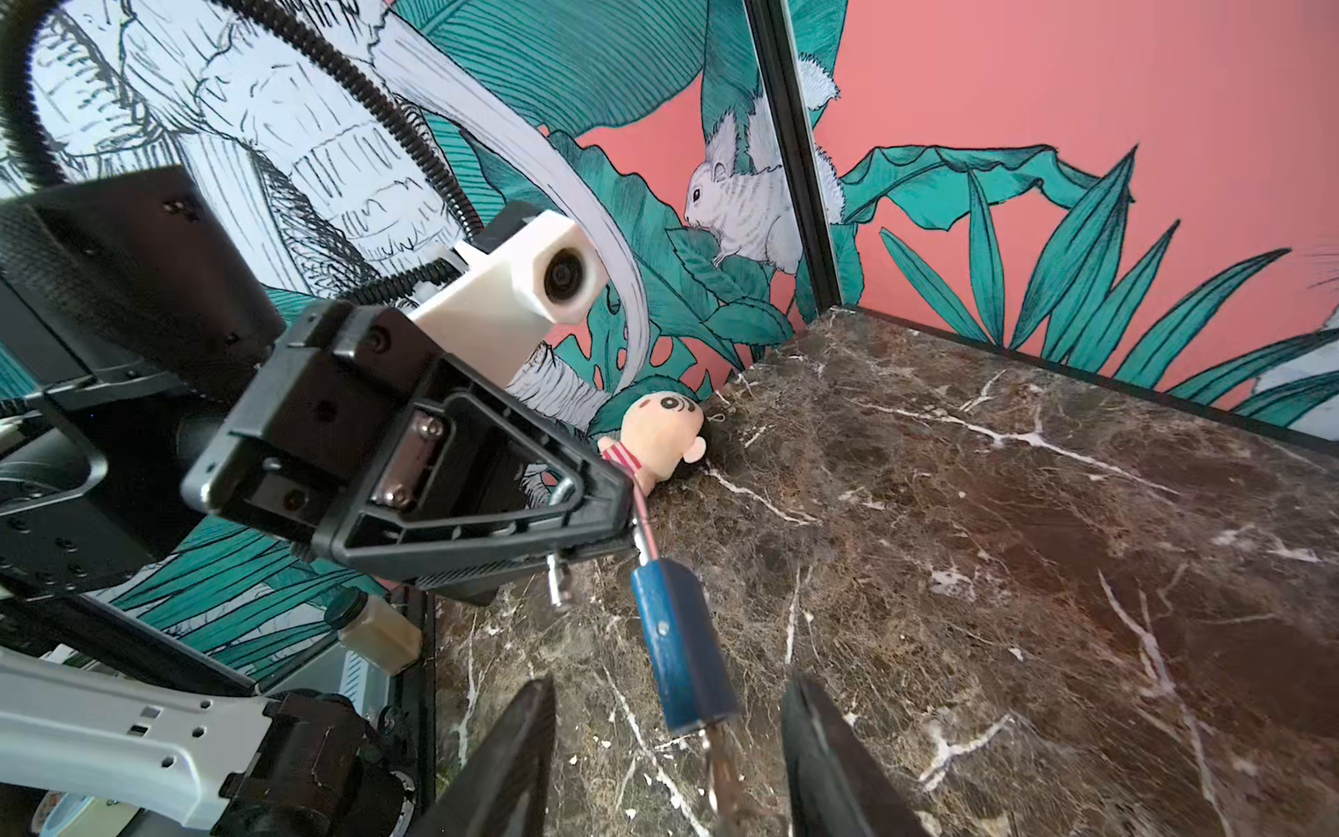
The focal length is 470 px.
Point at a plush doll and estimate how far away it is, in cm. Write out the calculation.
Position in the image: (657, 440)
Opposite edges: (628, 410), (680, 459)
Size in the image = sqrt((680 - 628)^2 + (459 - 410)^2) = 71 px
Physical size ≈ 8.6 cm
Distance from the camera = focal length * physical size / size in the image = 470 * 8.6 / 71 = 56.9 cm
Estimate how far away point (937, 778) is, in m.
0.293
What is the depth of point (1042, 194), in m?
0.436
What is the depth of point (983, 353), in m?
0.530
